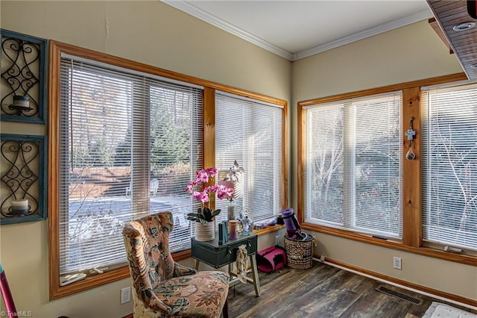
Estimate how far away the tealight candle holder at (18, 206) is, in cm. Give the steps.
Endpoints: (10, 207), (29, 207)
Real size ≈ 12.6 cm
Size in the image = 29 - 10 = 19 px
Focal length ≈ 260 px
Distance from the camera = focal length · real size / size in the image = 260 · 12.6 / 19 = 172.4 cm
